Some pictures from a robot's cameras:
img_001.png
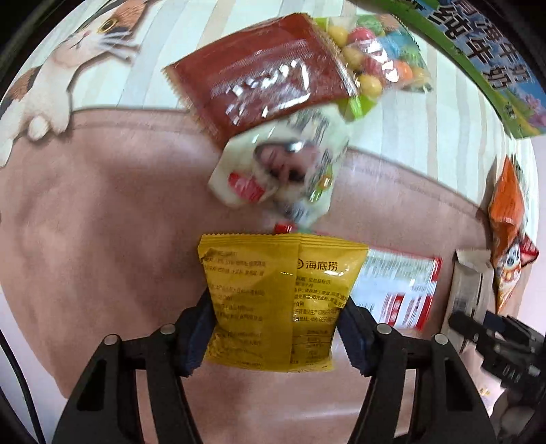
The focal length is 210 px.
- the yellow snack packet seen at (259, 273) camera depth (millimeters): 84
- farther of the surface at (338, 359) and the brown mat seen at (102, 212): surface at (338, 359)
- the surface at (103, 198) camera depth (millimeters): 108
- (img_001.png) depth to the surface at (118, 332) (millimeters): 119
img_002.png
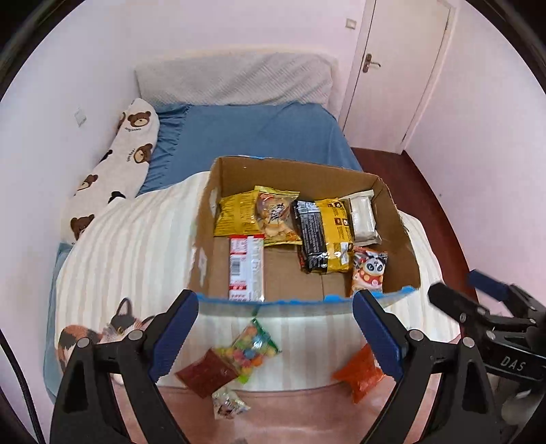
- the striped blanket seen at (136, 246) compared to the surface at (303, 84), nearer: striped blanket seen at (136, 246)
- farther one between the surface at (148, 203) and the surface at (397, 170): surface at (397, 170)
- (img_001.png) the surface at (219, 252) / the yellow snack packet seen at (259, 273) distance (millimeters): 19
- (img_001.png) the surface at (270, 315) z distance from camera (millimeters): 86
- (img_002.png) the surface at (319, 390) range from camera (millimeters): 261
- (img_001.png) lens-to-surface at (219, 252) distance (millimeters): 87
